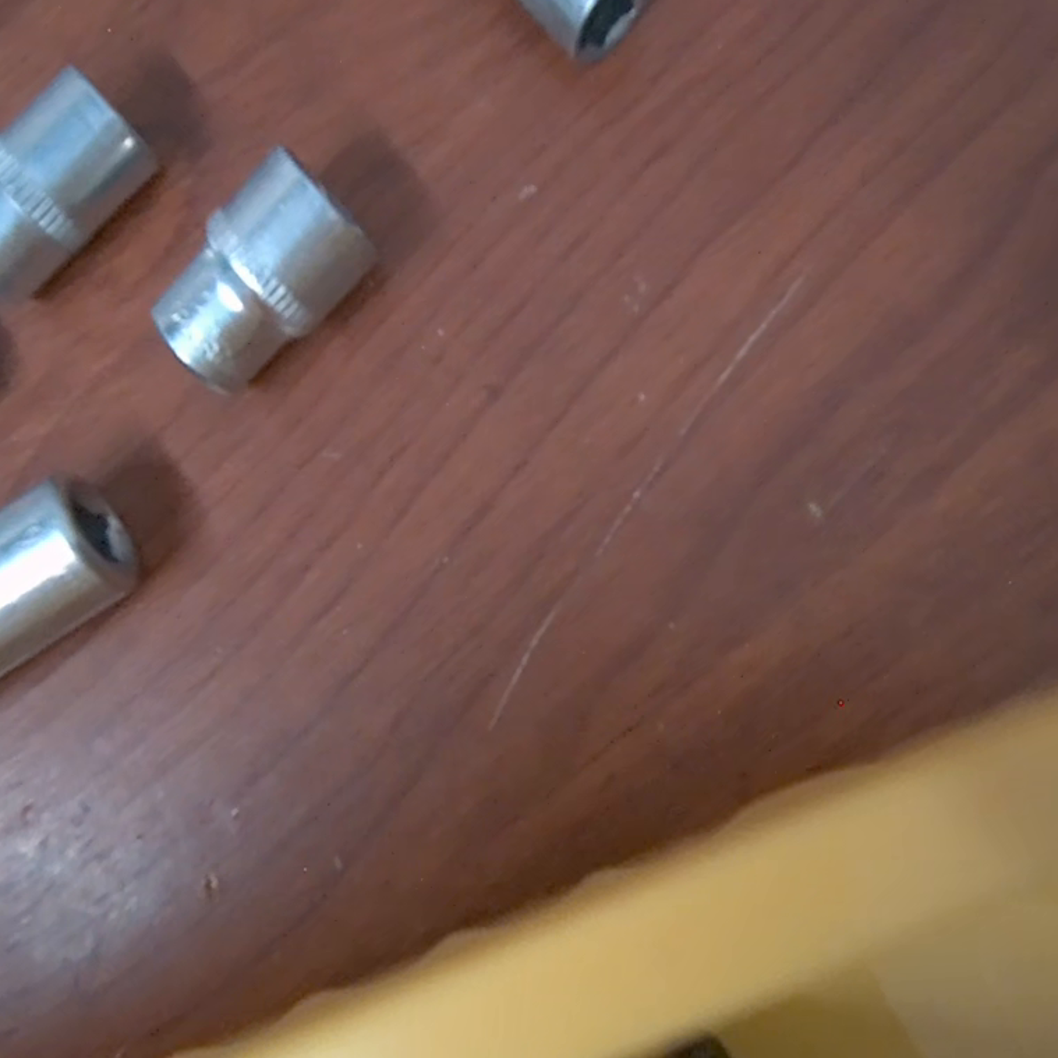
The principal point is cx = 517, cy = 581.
quick one: x, y, z of the short socket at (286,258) from the camera in cm? axes x right, y down, z forward. -> -2.3, -3.2, 10.4
